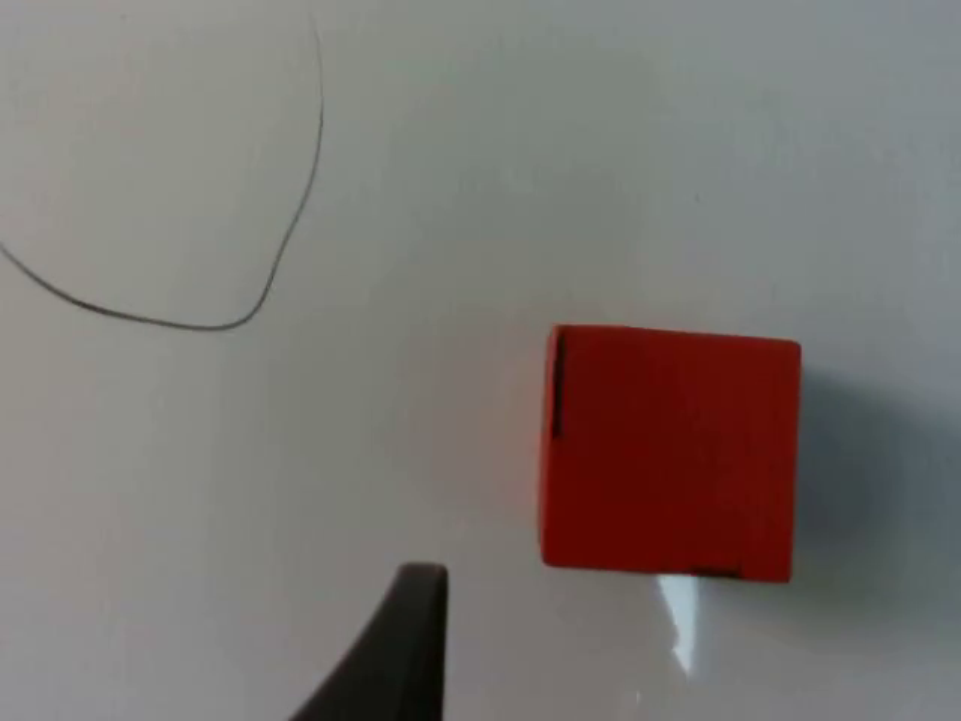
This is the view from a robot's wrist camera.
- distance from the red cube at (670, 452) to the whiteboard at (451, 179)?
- 10 cm.
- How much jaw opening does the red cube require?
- 5 cm.
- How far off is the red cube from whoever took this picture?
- 19 cm.
